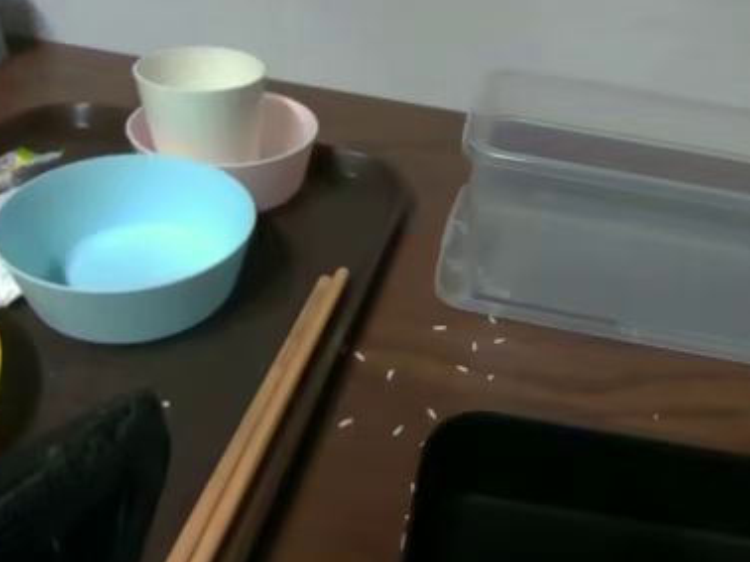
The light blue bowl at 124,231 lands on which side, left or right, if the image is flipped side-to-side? right
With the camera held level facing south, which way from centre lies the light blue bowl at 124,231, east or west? east
